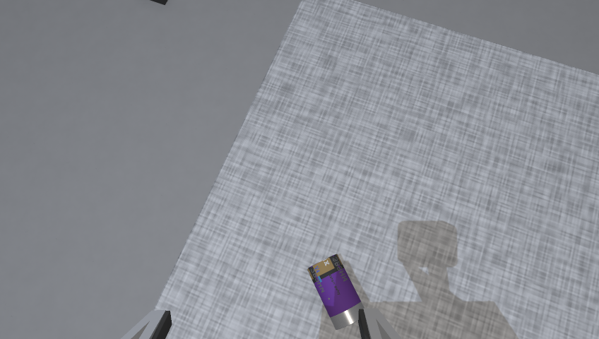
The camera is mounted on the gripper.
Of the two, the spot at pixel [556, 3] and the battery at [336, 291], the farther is the spot at pixel [556, 3].
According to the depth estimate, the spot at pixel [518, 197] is 0.41 m from the camera.
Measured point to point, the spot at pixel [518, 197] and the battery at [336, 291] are 0.22 m apart.
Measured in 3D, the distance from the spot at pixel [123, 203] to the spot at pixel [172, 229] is 0.20 m.
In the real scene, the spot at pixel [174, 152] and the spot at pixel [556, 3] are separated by 1.63 m, point to point.
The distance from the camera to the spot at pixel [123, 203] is 1.39 m.
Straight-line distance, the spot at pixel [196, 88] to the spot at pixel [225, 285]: 1.25 m.
